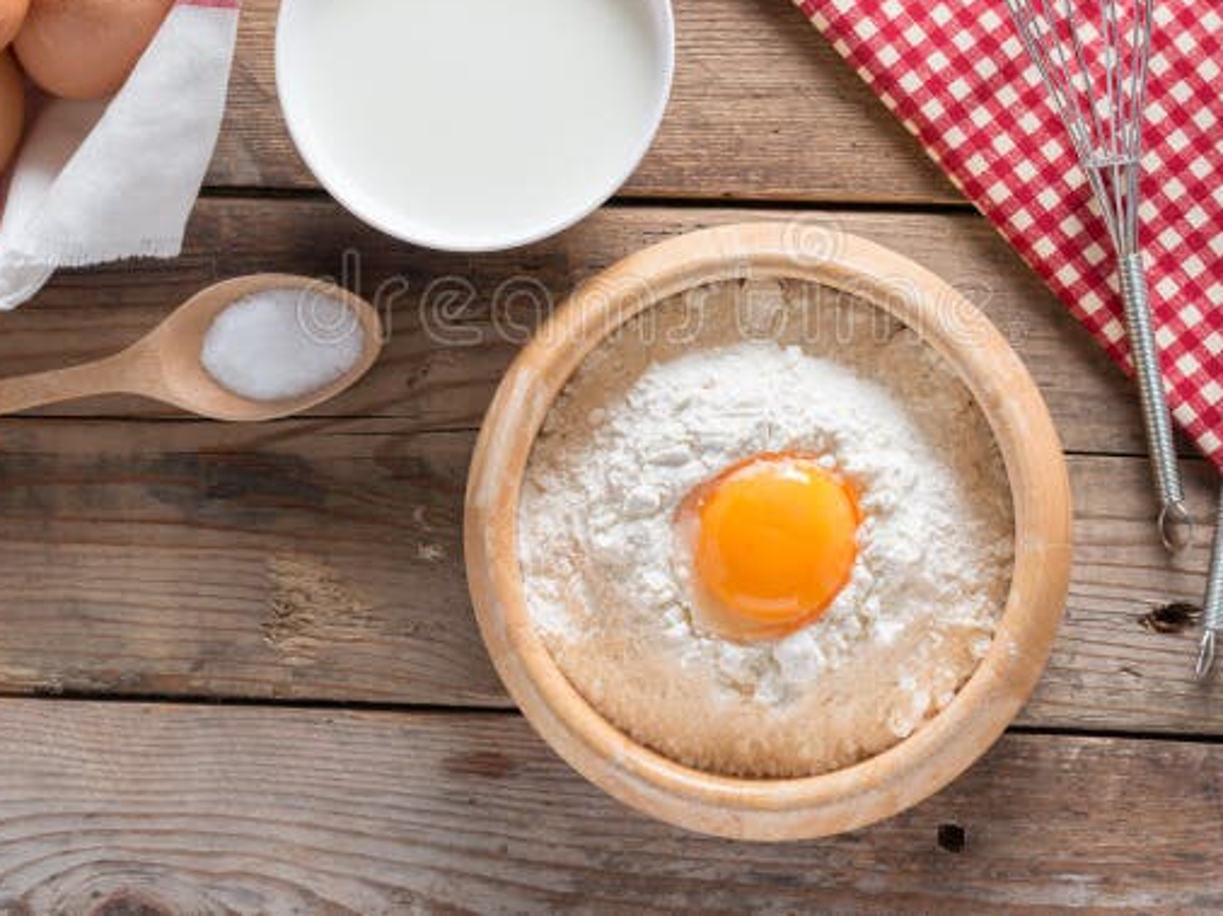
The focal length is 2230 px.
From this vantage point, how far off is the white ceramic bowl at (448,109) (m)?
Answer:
~0.617 m
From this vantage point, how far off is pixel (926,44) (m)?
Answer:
~0.662 m
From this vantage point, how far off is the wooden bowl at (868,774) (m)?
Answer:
~0.601 m
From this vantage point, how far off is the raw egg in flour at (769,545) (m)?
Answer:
~0.604 m
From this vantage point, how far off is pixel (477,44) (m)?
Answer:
~0.618 m
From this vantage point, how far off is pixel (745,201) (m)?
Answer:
~0.674 m
